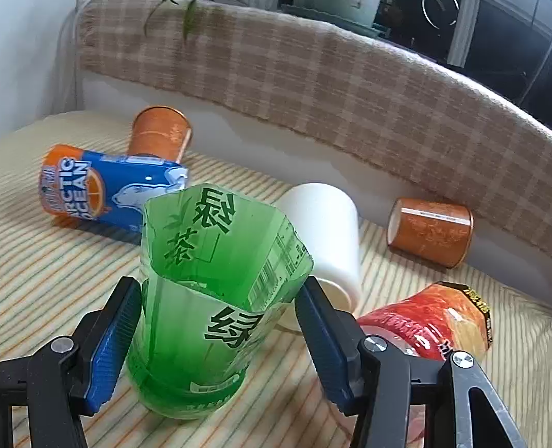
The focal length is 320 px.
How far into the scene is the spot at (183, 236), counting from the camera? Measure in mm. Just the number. 122
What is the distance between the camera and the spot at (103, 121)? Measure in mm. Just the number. 402
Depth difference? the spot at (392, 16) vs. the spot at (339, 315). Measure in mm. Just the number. 728
